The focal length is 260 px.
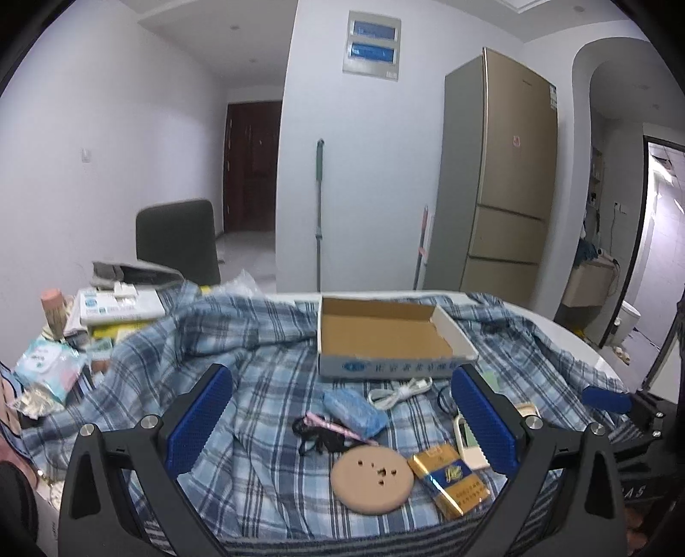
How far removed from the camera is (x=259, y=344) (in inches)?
14.87

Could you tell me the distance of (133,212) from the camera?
5.089ft

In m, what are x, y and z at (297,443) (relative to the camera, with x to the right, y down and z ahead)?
(-0.049, 0.170, 0.252)

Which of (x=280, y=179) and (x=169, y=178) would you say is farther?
(x=169, y=178)

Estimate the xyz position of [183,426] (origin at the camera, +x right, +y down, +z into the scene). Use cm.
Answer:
(-5.1, 4.4, 6.5)

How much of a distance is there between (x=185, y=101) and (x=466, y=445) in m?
3.305

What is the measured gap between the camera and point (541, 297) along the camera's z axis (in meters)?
1.379

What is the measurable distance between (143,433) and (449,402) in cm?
35.5

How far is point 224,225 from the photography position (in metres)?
3.903

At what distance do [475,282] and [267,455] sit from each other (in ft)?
4.019

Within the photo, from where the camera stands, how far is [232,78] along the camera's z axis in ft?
8.454

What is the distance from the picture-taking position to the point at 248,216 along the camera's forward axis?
12.725 feet

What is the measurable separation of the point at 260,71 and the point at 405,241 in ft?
10.121

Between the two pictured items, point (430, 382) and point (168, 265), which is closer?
point (430, 382)

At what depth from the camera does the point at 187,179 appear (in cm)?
243.2

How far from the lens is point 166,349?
0.875 ft

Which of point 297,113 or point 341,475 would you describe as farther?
point 297,113

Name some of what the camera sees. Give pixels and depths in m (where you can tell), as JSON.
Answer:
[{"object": "white cable", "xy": [400, 391]}, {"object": "open cardboard box", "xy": [385, 338], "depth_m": 0.453}, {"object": "blue plaid cloth", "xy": [257, 385], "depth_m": 0.323}, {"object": "dark chair", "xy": [177, 240], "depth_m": 0.898}, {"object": "pink strip", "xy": [333, 426], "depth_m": 0.261}, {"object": "fridge", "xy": [496, 180], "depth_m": 0.969}]
